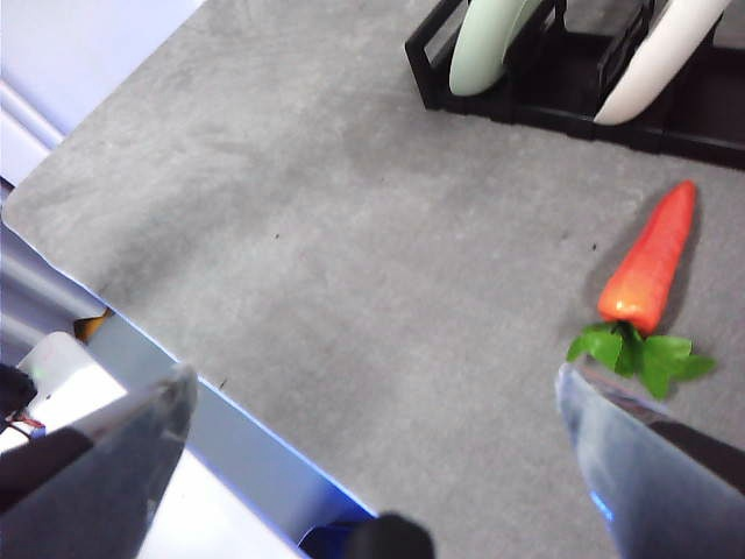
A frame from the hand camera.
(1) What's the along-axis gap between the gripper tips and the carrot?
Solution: about 0.217 meters
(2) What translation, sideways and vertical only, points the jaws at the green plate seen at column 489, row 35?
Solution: right 0.084 meters, up 0.100 meters
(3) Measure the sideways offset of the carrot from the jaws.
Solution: right 0.180 meters
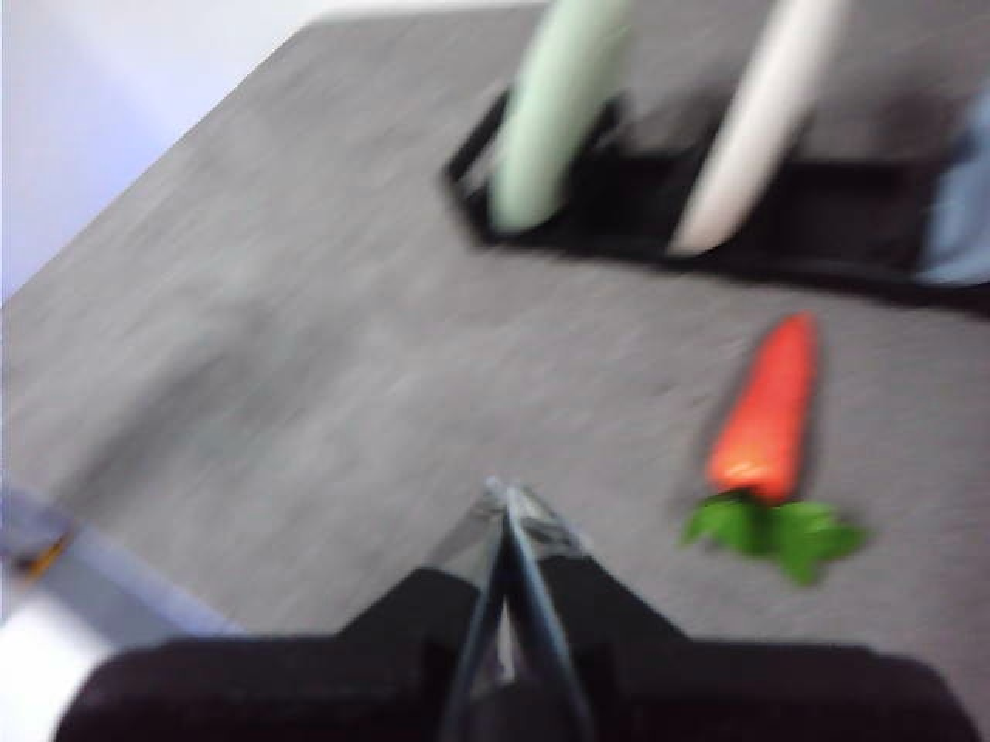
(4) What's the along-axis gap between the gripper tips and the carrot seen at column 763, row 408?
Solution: about 0.230 meters
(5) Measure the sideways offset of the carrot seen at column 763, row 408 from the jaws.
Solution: right 0.139 meters
